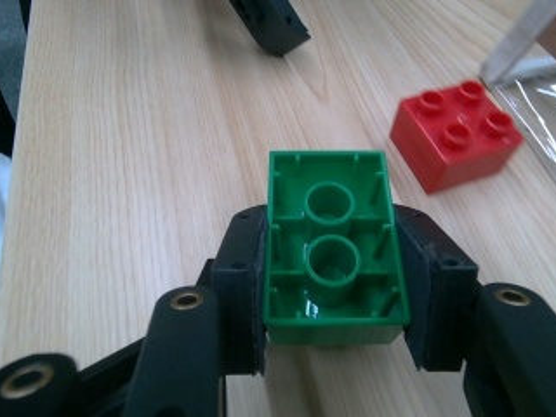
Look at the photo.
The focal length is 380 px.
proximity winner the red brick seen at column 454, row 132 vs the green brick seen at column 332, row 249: The green brick
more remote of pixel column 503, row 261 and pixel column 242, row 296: Pixel column 503, row 261
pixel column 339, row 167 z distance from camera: 95 mm
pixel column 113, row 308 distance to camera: 117 mm
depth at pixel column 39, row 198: 139 mm
